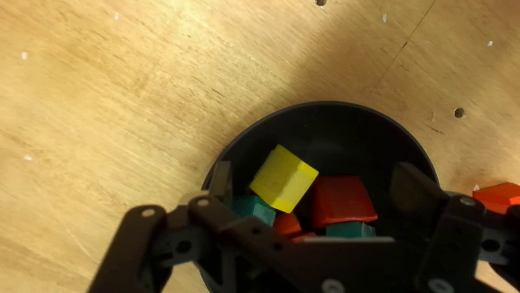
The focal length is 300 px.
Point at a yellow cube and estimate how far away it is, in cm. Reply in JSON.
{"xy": [286, 176], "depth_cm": 21.8}
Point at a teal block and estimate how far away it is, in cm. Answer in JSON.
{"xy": [349, 229], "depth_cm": 22.9}
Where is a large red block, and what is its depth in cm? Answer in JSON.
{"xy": [499, 196], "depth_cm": 26.3}
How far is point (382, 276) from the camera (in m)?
0.081
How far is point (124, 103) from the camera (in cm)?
23.5
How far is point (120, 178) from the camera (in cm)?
24.3
